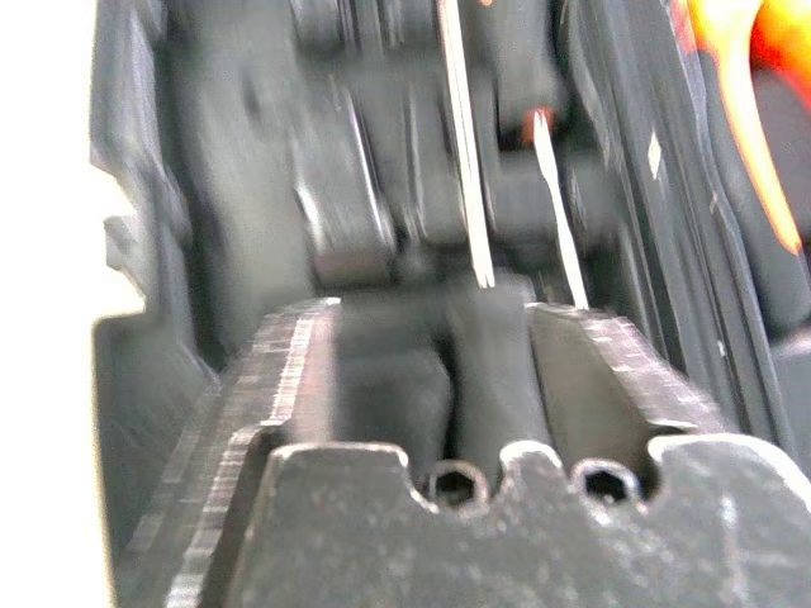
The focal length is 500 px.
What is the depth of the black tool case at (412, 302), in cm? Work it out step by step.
Physical span ≈ 16.2 cm
Opposite edges: (146, 303), (757, 301)
Span in the image = √((757 - 146)² + (303 - 301)²) = 611 px
Distance from the camera = focal length · physical span / span in the image = 500 · 16.2 / 611 = 13.3 cm
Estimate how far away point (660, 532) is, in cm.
6.2
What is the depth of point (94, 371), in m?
0.145
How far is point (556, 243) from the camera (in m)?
0.131
